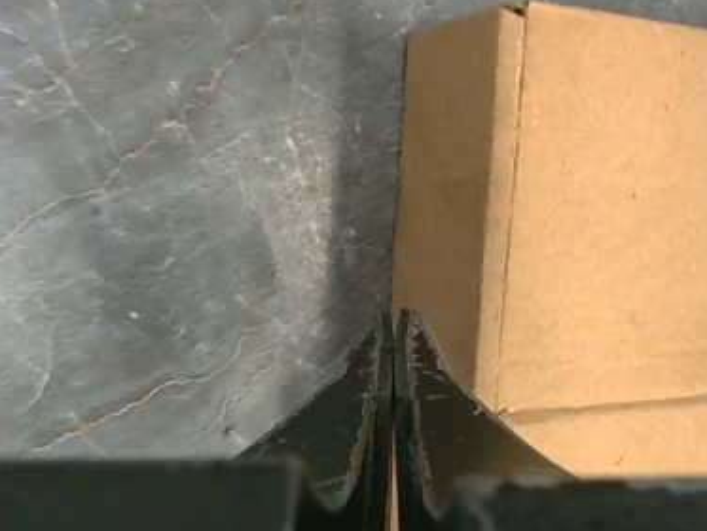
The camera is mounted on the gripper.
Of the spot at pixel (588,402) and the spot at pixel (417,427), is the latter farther from the camera? (yes/no) -> No.
is the spot at pixel (338,258) closer than 9.1cm to the camera
(yes/no) -> No.
Which of the spot at pixel (319,505) and the spot at pixel (175,351) is at the greater distance from the camera? -> The spot at pixel (175,351).
How far is the spot at pixel (592,330) from where the picture was taken, in cm? -> 16.7cm.
Report the depth value at the spot at pixel (199,38). Answer in cm. -> 17.6cm.
